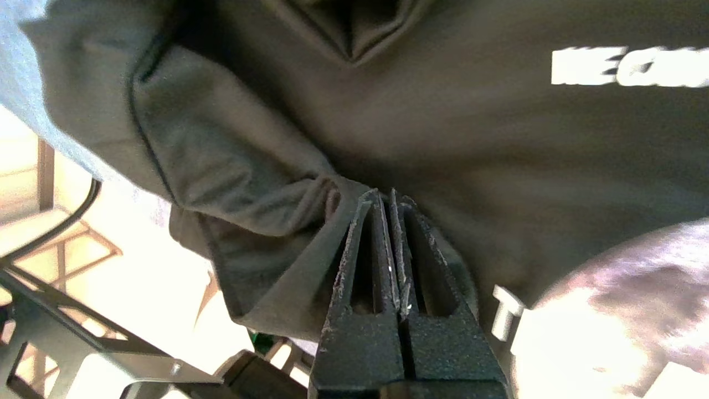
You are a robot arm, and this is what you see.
What distance is pixel (135, 364) from the camera at?
=> 35 centimeters
What depth would a depth sensor at the camera report for pixel (144, 369)?
=> 35 centimeters
is the camera less than 10 centimeters away from pixel (104, 340)
=> no
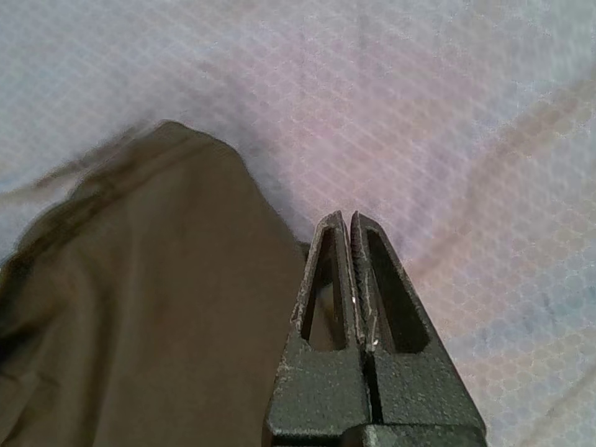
What distance is pixel (462, 167) from the camera at?
=> 20 centimeters
What depth would a depth sensor at the camera report for pixel (36, 191)?
=> 26 centimeters
is the camera less than 8 centimeters away from the bed at (537, 155)
=> no
